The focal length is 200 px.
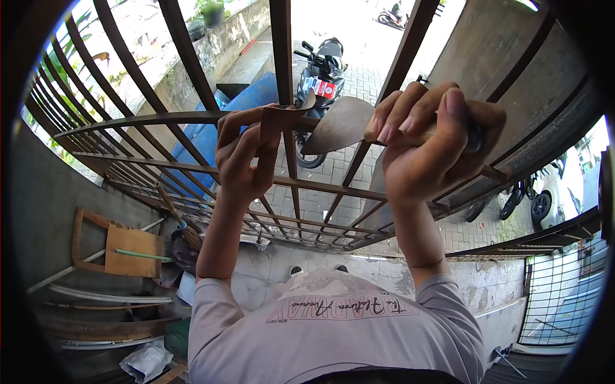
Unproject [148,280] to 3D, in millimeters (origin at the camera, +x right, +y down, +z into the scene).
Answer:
(-1366, 712, 1086)

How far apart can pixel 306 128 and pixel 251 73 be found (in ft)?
7.388

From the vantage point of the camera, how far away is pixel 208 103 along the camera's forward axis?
0.224 m

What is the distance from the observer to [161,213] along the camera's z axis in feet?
4.470

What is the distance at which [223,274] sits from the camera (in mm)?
360

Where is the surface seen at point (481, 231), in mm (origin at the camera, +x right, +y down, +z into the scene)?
(2071, 452, 1726)

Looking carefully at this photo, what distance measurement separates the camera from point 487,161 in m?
0.226

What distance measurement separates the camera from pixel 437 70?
72.4cm

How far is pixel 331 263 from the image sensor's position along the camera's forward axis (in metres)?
1.453

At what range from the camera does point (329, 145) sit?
0.653ft

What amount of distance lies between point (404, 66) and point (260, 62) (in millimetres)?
2483

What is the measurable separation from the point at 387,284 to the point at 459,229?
45.18 inches

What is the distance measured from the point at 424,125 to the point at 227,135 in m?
0.201

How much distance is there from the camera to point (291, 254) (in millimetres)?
1462

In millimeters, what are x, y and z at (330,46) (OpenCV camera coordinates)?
(199, -1678, 1767)

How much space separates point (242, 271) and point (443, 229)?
199.1 centimetres

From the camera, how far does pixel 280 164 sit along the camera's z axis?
1941 millimetres
